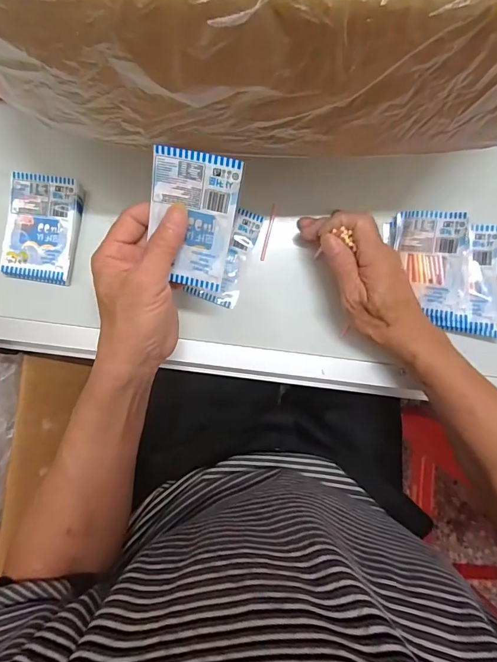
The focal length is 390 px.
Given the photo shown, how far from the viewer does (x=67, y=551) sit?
314 millimetres

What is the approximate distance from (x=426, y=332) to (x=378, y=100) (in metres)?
0.210

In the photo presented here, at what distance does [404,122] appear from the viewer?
26.2 cm

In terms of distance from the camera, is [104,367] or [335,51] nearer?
[335,51]

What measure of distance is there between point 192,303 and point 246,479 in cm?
18.5

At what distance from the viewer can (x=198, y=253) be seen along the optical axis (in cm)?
30.6

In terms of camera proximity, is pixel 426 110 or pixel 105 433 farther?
pixel 105 433

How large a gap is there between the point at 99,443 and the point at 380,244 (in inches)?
11.39

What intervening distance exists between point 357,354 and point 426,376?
7.7 cm

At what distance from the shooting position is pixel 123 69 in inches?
8.03

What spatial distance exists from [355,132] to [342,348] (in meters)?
0.230

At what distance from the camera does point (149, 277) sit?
0.272 metres

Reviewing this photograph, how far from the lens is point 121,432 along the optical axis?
318mm

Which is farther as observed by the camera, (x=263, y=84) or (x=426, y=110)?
(x=426, y=110)

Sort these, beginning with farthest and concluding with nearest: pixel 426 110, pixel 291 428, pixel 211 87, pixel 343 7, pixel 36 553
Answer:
pixel 291 428 > pixel 36 553 > pixel 426 110 > pixel 211 87 > pixel 343 7

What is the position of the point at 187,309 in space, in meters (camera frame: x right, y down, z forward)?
(-0.065, -0.025, 0.398)

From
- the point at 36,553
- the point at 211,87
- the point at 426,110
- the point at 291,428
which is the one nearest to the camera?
the point at 211,87

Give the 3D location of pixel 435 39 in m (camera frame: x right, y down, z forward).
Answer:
(0.098, -0.154, 0.196)

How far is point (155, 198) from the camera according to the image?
0.283 m

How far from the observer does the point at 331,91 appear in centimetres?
22.4

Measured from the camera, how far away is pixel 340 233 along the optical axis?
14.14 inches

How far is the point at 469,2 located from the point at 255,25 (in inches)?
4.08

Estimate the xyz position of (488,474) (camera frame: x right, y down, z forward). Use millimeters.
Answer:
(203, 119, 367)
